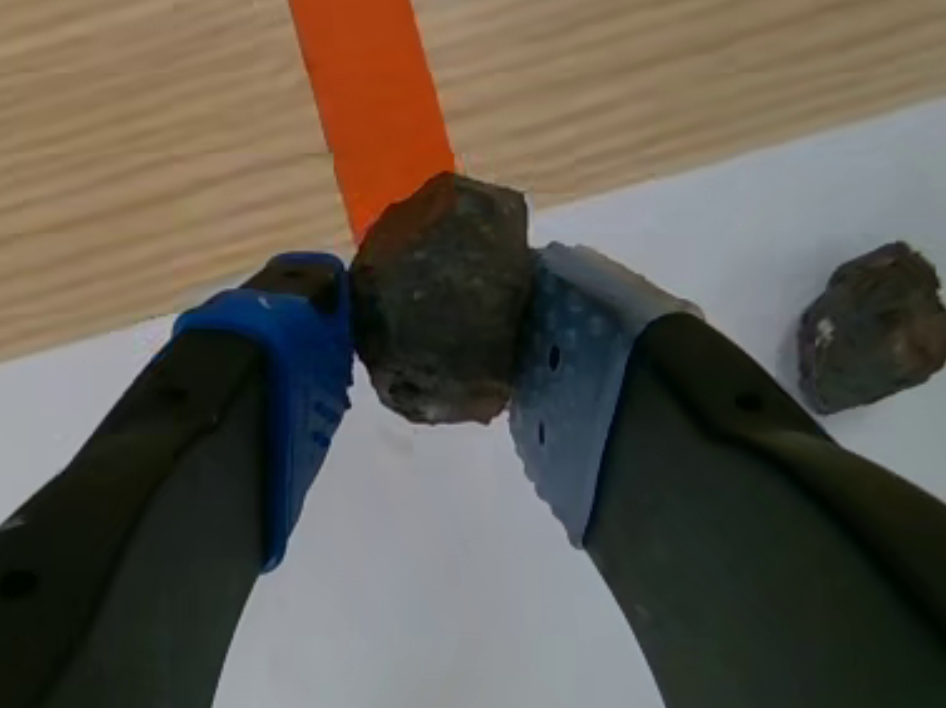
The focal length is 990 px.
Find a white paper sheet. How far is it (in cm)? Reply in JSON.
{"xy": [410, 679], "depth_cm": 16.7}
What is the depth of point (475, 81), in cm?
16.6
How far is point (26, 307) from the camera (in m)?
0.164
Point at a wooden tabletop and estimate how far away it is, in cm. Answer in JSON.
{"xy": [36, 124], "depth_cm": 16.4}
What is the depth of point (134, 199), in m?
0.165
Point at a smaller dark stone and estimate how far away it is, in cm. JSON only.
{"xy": [879, 325], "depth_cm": 15.0}
